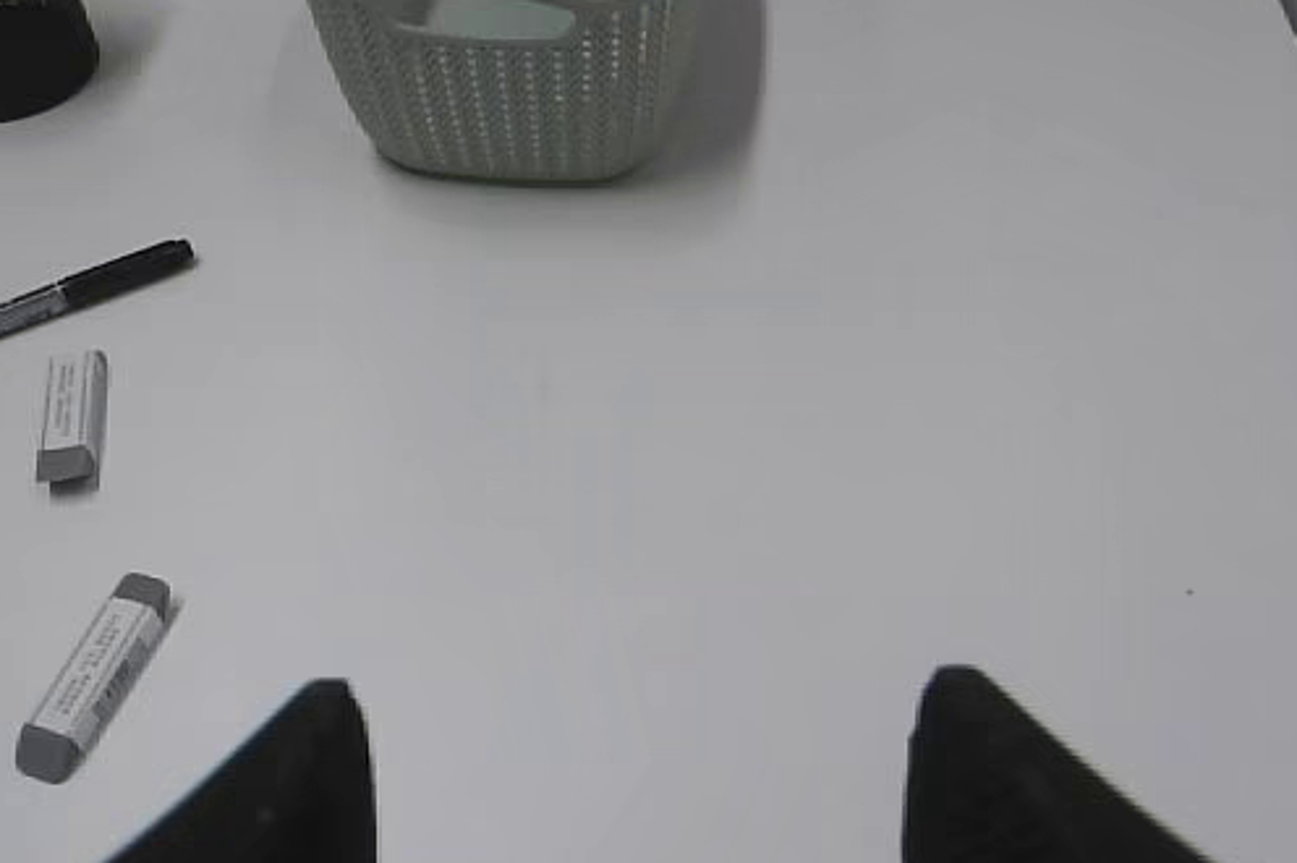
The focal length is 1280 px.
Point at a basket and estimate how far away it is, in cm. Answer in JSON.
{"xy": [500, 87], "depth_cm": 48.0}
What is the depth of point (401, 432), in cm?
44.8
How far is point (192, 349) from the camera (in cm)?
47.2
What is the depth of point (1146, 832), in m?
0.090
